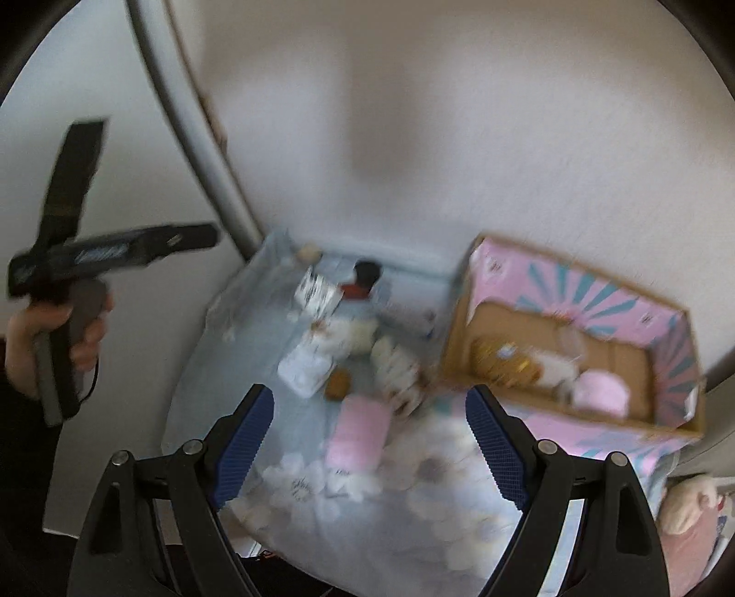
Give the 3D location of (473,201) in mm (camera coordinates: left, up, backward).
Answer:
(-111, 111, -264)

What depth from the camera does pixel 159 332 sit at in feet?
0.85

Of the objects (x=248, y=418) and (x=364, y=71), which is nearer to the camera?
(x=248, y=418)

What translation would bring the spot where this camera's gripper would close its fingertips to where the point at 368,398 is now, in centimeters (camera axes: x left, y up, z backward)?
(-0.1, -5.8, -15.8)

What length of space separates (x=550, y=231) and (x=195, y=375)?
0.46 meters

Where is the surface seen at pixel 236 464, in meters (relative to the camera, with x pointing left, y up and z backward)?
(0.041, -0.049, -0.072)

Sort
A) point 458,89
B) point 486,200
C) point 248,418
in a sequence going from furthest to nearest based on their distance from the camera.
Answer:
point 486,200
point 458,89
point 248,418

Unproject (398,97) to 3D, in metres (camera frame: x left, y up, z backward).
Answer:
(-0.029, 0.194, -0.205)

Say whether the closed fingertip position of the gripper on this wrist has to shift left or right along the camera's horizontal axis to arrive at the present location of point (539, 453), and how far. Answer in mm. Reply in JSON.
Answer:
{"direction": "right", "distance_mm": 51}

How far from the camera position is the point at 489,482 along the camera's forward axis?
21.3 cm

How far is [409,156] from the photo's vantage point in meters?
0.25

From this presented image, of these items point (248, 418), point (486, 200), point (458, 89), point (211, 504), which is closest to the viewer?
point (211, 504)

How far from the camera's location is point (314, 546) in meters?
0.20

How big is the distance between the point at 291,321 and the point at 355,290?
94 mm

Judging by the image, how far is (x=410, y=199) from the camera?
294 millimetres

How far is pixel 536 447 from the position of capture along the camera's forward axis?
6.7cm

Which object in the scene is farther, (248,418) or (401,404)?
(401,404)

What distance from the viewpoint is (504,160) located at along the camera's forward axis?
8.46 inches

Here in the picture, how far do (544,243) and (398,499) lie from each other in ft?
0.99

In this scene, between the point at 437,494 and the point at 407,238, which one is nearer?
the point at 437,494

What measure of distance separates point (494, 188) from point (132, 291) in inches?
15.02

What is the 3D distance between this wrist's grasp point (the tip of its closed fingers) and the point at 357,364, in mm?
184

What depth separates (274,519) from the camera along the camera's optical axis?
0.23 meters

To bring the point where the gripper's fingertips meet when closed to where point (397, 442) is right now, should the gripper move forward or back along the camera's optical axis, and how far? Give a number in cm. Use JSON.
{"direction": "forward", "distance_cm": 12.8}

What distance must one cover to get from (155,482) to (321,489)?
0.23m

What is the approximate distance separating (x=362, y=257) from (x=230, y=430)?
339 millimetres

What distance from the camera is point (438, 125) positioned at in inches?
8.46
